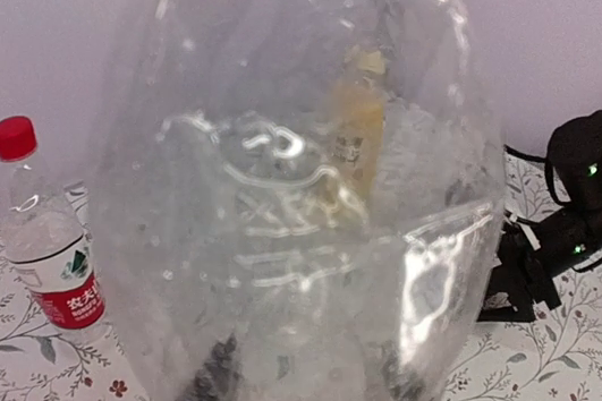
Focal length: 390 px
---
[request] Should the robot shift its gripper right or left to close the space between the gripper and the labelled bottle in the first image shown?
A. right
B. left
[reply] B
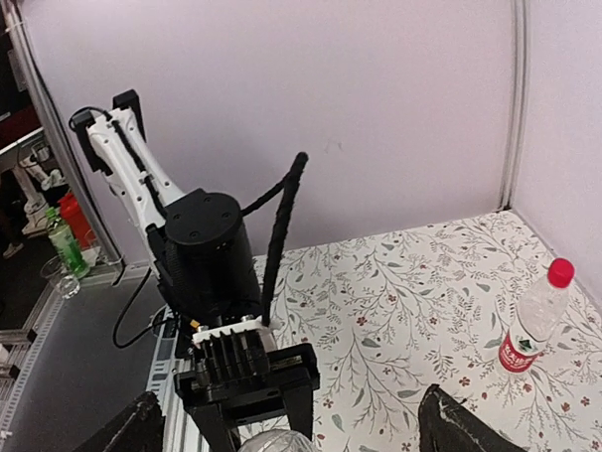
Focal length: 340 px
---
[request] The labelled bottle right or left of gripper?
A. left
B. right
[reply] B
